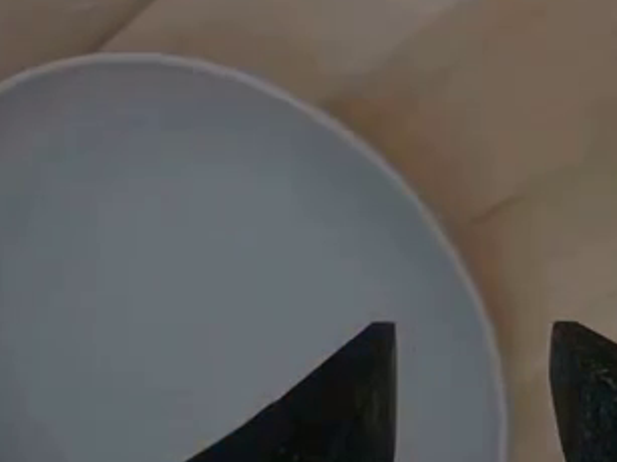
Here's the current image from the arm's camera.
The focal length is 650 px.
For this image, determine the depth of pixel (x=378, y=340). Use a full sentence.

The estimated depth of pixel (x=378, y=340) from the camera is 0.095 metres.

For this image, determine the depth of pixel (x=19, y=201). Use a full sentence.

The estimated depth of pixel (x=19, y=201) from the camera is 0.213 metres.

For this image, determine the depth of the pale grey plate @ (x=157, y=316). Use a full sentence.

The estimated depth of the pale grey plate @ (x=157, y=316) from the camera is 0.216 metres.

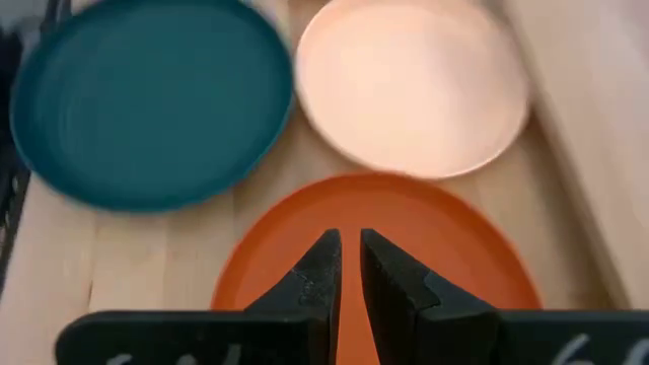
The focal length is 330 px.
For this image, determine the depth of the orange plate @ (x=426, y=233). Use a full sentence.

The estimated depth of the orange plate @ (x=426, y=233) from the camera is 0.223 metres.

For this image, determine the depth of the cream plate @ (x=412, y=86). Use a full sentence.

The estimated depth of the cream plate @ (x=412, y=86) from the camera is 0.261 metres.

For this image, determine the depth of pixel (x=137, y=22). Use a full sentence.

The estimated depth of pixel (x=137, y=22) from the camera is 0.263 metres.

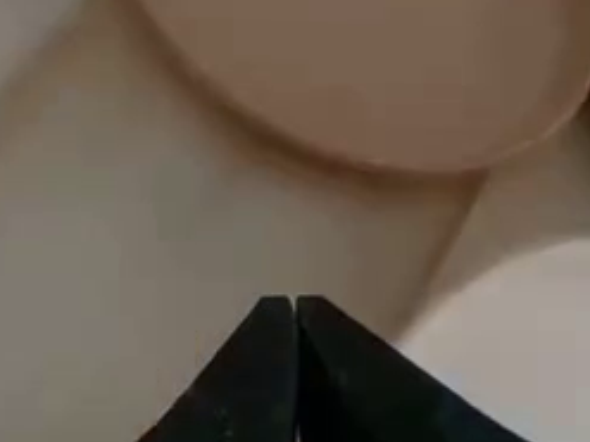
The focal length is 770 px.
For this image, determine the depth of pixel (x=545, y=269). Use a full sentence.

The estimated depth of pixel (x=545, y=269) from the camera is 0.235 metres.

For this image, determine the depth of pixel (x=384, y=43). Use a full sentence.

The estimated depth of pixel (x=384, y=43) from the camera is 0.251 metres.

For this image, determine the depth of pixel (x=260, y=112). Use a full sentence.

The estimated depth of pixel (x=260, y=112) from the camera is 0.221 metres.

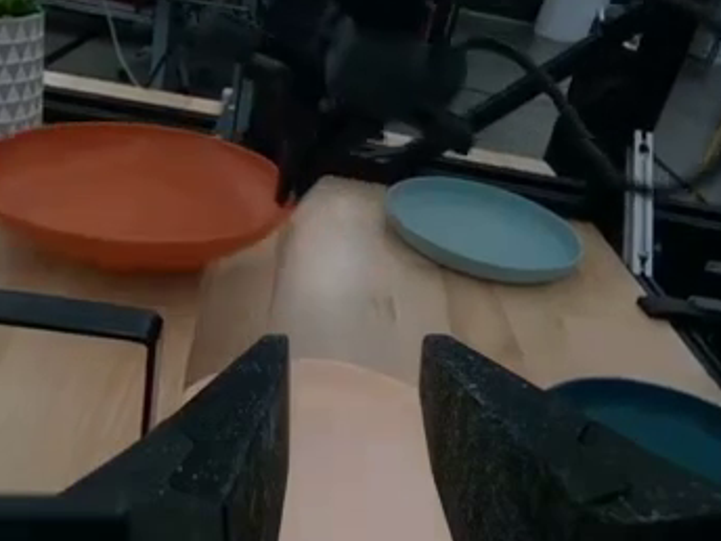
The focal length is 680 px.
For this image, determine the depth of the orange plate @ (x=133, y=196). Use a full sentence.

The estimated depth of the orange plate @ (x=133, y=196) from the camera is 0.506 metres.

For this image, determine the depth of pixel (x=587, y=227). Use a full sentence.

The estimated depth of pixel (x=587, y=227) from the camera is 0.793 metres.

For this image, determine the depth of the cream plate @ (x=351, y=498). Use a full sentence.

The estimated depth of the cream plate @ (x=351, y=498) from the camera is 0.361 metres.

